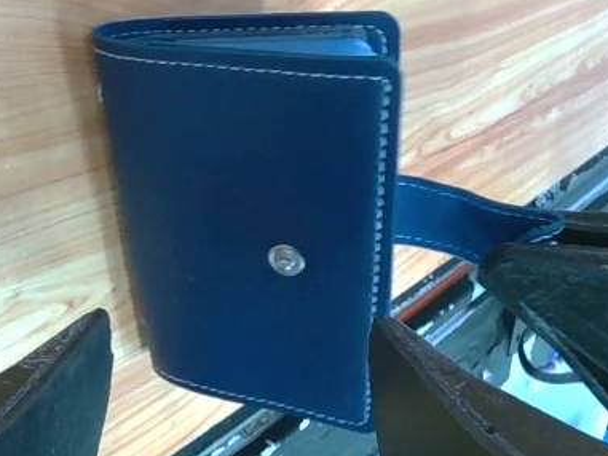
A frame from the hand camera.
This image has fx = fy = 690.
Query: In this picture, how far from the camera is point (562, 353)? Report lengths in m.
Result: 0.175 meters
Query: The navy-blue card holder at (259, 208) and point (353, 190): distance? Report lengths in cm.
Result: 2.4 centimeters
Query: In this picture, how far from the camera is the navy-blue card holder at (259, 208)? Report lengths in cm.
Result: 16.8 centimeters
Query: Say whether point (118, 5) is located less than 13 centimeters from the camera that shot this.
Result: no
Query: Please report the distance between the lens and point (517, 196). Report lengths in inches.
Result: 16.7 inches
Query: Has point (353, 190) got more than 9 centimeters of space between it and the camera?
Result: yes
